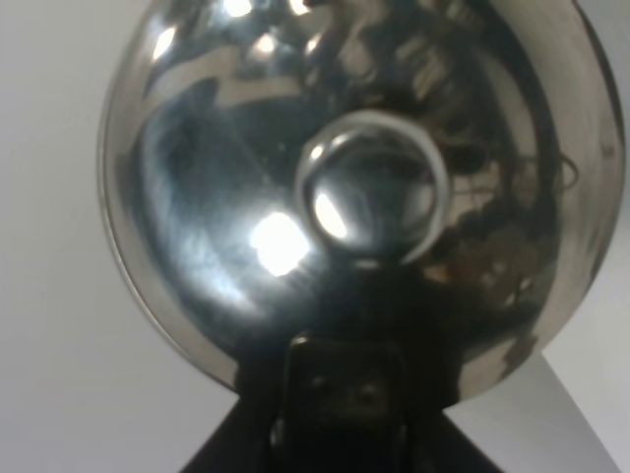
Query: Measure how far pixel <108, 426> and pixel <143, 342> are from each other.
[A] 4 centimeters
[B] 2 centimeters
[C] 1 centimeter
Result: [A]
Query: Measure how far pixel <15, 23> and pixel <1, 273> are from each other.
[A] 20 centimeters
[B] 11 centimeters
Result: [B]
Query: Measure how far pixel <45, 63> and pixel <584, 358> are from each other.
[A] 48 centimeters
[B] 17 centimeters
[C] 10 centimeters
[D] 28 centimeters
Result: [D]
Query: Check whether the distance from the camera to pixel <15, 23> exceeds 10 centimeters.
[A] Yes
[B] No
Result: [A]
Query: What is the depth value of pixel <143, 342>?
[A] 61 centimeters
[B] 280 centimeters
[C] 131 centimeters
[D] 28 centimeters
Result: [D]
Query: Is the camera more than 40 centimeters away from pixel <108, 426>?
[A] No
[B] Yes
Result: [A]
